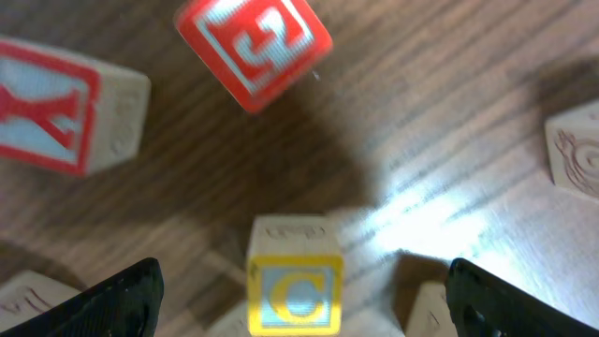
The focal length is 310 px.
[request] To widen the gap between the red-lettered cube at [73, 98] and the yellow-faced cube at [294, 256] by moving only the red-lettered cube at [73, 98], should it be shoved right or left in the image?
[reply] Left
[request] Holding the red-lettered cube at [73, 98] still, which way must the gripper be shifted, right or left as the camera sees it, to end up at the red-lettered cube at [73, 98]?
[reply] Left
